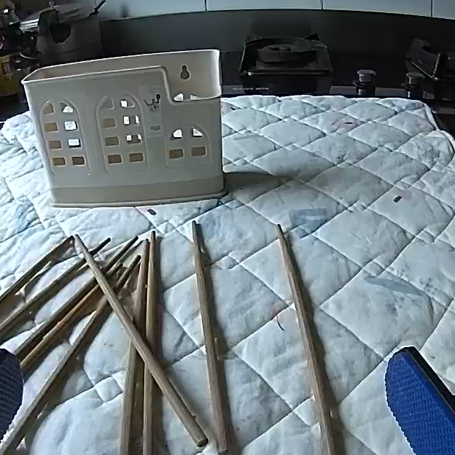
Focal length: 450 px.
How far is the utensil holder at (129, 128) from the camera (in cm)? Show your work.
True size ≈ 18.2 cm
Edges: (39, 140), (221, 124)
Size in the image = √((221 - 39)² + (140 - 124)²) = 183 px
Depth = focal length × true size / size in the image = 450 × 18.2 / 183 = 44.8 cm
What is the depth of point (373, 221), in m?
0.400
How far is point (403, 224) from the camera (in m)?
0.392
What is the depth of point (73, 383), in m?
0.272
